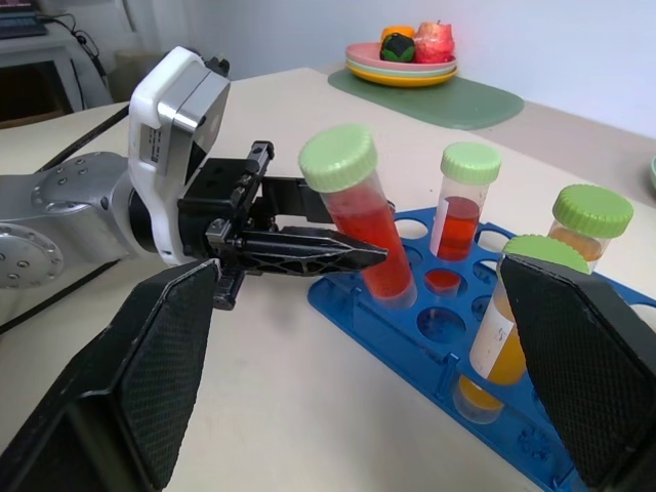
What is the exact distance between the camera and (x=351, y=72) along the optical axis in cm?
75.7

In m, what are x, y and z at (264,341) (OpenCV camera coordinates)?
(-0.042, 0.068, 0.276)

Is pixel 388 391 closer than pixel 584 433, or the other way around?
pixel 584 433

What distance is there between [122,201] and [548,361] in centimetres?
21.3

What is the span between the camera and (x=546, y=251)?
0.167 metres

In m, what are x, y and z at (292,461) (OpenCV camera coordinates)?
(-0.018, 0.118, 0.215)

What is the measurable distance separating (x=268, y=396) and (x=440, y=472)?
0.105m

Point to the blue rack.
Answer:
(532,435)

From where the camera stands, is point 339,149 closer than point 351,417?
Yes

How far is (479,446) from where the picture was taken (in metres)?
0.223

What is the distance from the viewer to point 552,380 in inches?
3.09

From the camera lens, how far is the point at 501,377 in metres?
0.202

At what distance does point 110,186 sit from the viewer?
0.216 m

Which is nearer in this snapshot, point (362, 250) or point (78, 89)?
point (362, 250)

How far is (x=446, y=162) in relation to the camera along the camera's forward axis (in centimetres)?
24.0

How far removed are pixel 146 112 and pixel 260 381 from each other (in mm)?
172

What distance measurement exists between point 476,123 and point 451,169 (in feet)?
1.269

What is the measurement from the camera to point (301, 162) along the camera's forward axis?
17.4cm
